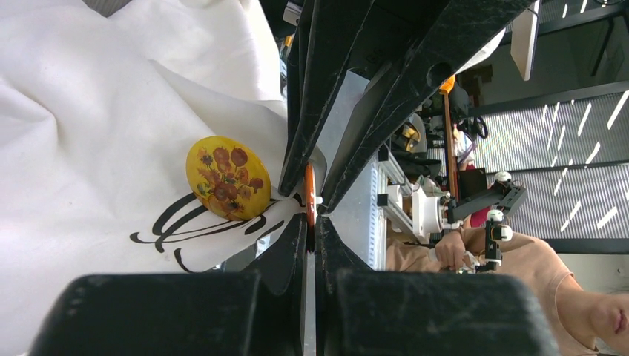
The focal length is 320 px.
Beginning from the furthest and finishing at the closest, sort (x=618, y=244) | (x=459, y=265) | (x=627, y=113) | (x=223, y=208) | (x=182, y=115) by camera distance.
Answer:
(x=627, y=113) → (x=618, y=244) → (x=459, y=265) → (x=182, y=115) → (x=223, y=208)

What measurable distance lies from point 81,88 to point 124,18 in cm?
11.2

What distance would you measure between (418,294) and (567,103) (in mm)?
4796

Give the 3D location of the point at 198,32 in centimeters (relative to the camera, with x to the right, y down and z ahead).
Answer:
(-11.1, -14.0, 30.4)

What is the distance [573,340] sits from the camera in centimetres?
82.5

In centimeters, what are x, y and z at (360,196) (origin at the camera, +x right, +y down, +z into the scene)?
(9.4, 3.6, 65.9)

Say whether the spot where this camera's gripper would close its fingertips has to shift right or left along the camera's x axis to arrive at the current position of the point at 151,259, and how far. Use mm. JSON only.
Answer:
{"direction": "left", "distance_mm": 71}

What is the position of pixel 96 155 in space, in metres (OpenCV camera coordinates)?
(-0.110, -0.012, 0.160)

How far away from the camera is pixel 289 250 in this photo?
9.4 cm

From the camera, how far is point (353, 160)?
136mm

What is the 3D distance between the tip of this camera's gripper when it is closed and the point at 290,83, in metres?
0.07

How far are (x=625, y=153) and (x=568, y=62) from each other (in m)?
1.20

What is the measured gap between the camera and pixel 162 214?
161mm

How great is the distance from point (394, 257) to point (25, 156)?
1027 millimetres

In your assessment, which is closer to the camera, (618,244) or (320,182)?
(320,182)

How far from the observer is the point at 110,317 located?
3.1cm

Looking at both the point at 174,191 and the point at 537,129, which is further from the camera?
the point at 537,129

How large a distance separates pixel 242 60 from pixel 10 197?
0.25 metres

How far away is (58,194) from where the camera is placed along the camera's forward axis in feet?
0.49

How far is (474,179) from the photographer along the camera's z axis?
2.56 metres

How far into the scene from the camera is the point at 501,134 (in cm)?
390.7

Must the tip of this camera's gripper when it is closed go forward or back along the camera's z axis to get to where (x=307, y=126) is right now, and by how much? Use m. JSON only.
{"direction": "back", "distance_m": 0.020}

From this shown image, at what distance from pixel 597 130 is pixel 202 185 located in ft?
15.38

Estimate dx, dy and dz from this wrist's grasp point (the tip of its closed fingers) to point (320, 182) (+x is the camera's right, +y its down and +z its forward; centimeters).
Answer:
(0.6, -1.7, 0.4)

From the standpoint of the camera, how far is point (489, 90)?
4.01 meters

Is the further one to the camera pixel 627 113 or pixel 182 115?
pixel 627 113

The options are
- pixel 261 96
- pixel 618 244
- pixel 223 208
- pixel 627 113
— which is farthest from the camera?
pixel 627 113
